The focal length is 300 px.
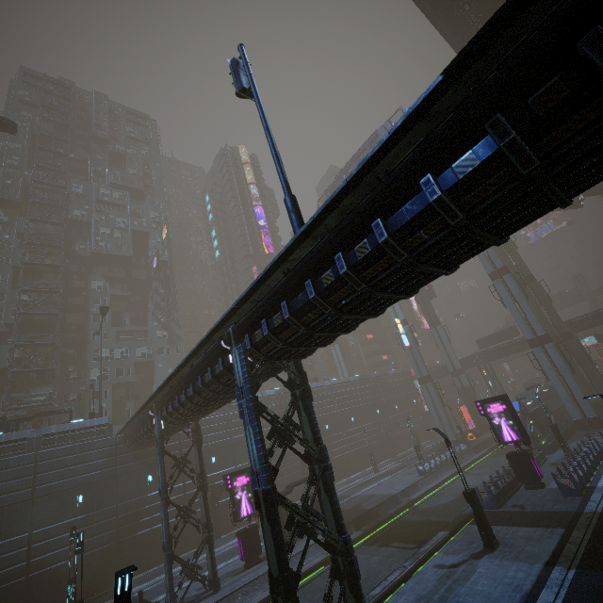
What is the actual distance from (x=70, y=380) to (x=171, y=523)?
83.1 feet

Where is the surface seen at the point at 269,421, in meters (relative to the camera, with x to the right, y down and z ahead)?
(-1.27, 4.82, 12.09)

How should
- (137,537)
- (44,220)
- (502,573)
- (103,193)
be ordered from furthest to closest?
(103,193), (44,220), (137,537), (502,573)

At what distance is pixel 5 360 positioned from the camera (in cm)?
3772

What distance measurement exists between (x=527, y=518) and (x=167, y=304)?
179ft

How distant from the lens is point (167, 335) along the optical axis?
52.4 meters

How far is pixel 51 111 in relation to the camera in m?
60.0

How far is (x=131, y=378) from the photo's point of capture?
151ft

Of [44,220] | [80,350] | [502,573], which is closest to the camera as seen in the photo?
[502,573]

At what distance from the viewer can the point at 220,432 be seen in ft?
118

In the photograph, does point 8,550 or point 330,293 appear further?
point 8,550

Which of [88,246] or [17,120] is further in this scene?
[17,120]

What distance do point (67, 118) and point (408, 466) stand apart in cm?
8594

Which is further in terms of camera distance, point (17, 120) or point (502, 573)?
point (17, 120)

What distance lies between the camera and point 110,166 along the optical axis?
2520 inches

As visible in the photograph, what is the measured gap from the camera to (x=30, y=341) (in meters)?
39.3

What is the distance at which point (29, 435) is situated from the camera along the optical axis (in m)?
27.1

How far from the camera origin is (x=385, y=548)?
20531mm

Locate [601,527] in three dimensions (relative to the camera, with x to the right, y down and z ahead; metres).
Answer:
(13.74, 10.33, 13.80)

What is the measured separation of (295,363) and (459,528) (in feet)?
55.9

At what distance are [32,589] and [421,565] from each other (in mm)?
28928

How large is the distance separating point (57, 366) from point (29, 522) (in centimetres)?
2119

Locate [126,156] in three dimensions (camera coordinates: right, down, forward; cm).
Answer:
(-3688, -3052, 6362)
